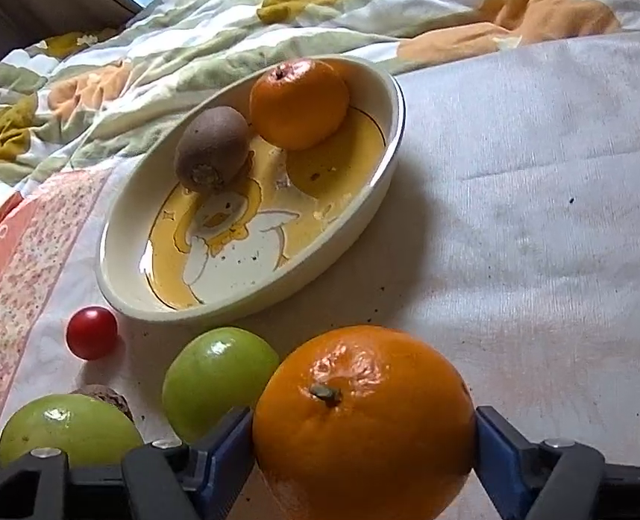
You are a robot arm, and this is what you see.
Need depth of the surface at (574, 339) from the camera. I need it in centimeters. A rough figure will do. 19
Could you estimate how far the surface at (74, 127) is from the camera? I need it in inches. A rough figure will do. 44
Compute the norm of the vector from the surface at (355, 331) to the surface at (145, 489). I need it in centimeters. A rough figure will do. 7
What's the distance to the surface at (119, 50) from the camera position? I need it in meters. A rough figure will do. 1.31
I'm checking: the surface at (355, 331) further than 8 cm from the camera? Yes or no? yes
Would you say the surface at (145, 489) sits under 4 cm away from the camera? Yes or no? no
